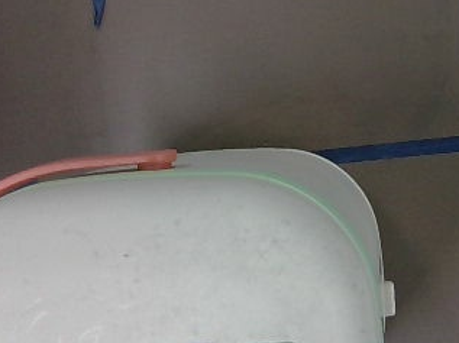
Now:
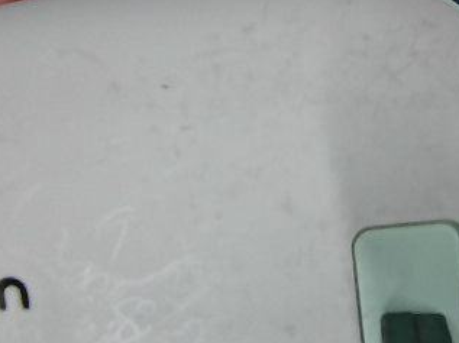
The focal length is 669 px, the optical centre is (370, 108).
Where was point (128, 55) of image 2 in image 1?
[105, 234]
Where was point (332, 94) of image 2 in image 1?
[224, 264]
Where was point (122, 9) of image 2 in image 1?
[104, 203]
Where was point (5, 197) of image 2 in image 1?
[25, 317]
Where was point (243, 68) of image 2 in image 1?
[173, 246]
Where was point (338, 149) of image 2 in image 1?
[226, 297]
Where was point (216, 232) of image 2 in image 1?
out of view
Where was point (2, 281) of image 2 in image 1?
out of view
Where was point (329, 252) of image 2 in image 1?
out of view
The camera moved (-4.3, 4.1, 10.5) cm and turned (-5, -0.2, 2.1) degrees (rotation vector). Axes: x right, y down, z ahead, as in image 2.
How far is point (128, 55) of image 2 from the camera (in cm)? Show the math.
In image 1: (105, 234)
Lens distortion: small
Without the rotation = (105, 234) rotated by (5, 0.2, -2.1) degrees = (115, 184)
Parallax in y = 184 − 55 = 129 px
Pixels from centre = 184 − 108 = 76 px
Depth = (focal length × move down − pixels from centre × move ahead) / parallax = (669 × 4.1 − 76 × 10.5) / 129 = (2742.9 − 798) / 129 = 1944.9 / 129 = 15.1 cm
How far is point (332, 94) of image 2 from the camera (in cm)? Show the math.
In image 1: (224, 264)
Lens distortion: small
Without the rotation = (224, 264) rotated by (5, 0.2, -2.1) degrees = (233, 209)
Parallax in y = 209 − 94 = 115 px
Pixels from centre = 209 − 108 = 101 px
Depth = (focal length × move down − pixels from centre × move ahead) / parallax = (669 × 4.1 − 101 × 10.5) / 115 = (2742.9 − 1060.5) / 115 = 1682.4 / 115 = 14.6 cm
